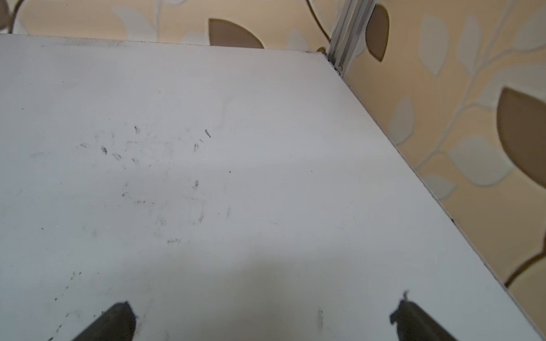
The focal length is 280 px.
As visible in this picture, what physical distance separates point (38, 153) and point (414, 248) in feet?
1.121

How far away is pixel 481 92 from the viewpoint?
318mm

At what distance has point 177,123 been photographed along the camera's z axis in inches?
11.63

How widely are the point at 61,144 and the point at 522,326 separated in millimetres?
412

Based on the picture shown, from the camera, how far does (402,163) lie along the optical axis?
0.327 metres

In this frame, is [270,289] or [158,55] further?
[158,55]

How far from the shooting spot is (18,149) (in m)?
0.232

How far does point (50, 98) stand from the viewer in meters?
0.282

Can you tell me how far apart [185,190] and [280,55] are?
0.300 metres

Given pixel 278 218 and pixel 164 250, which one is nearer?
pixel 164 250

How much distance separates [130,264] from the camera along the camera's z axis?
0.192 meters

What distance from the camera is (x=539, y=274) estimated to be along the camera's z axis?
280 mm

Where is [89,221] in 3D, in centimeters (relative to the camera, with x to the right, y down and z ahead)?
(-13.9, 3.6, 20.5)

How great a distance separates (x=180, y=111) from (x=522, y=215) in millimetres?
375

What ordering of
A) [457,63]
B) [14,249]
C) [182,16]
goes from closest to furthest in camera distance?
[14,249] < [457,63] < [182,16]

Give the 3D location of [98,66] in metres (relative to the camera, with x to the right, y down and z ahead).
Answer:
(-0.220, -0.123, 0.335)

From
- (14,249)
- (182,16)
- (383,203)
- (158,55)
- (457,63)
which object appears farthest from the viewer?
(182,16)

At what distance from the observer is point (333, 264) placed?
0.225 metres

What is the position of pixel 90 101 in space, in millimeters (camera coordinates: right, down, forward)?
(-199, -71, 291)

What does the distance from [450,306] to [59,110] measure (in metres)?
0.393

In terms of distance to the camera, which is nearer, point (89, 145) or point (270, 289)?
point (270, 289)

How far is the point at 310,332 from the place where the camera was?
0.189m

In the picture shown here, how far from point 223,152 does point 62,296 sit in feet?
0.542
